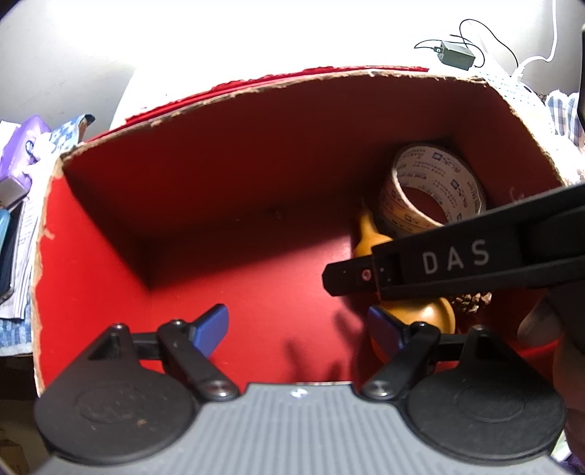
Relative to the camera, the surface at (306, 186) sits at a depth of 9 inches.
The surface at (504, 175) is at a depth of 6 inches.
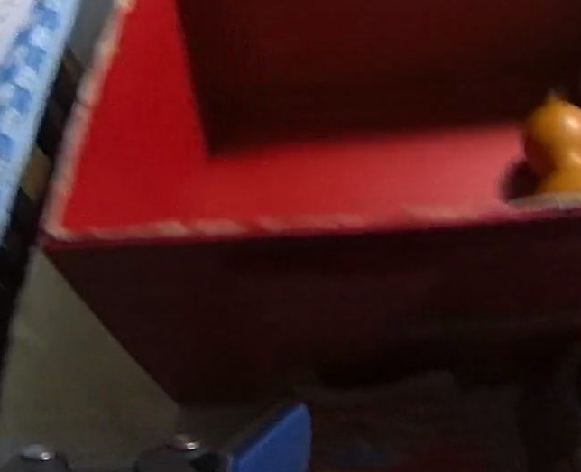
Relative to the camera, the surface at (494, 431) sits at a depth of 10 inches.
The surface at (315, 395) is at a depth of 10 inches.
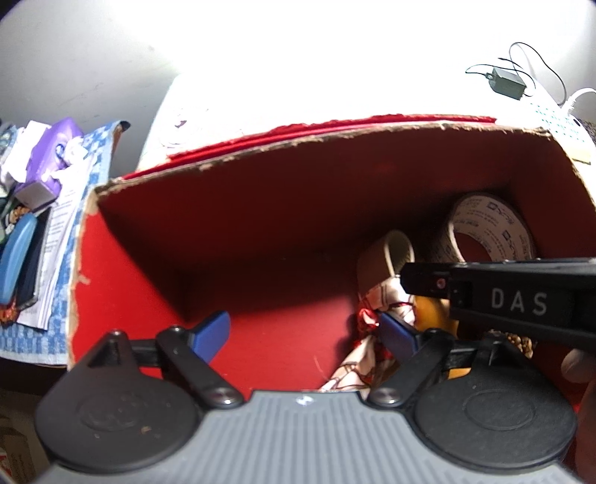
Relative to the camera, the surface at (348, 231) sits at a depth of 8 inches.
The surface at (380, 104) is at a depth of 13 inches.
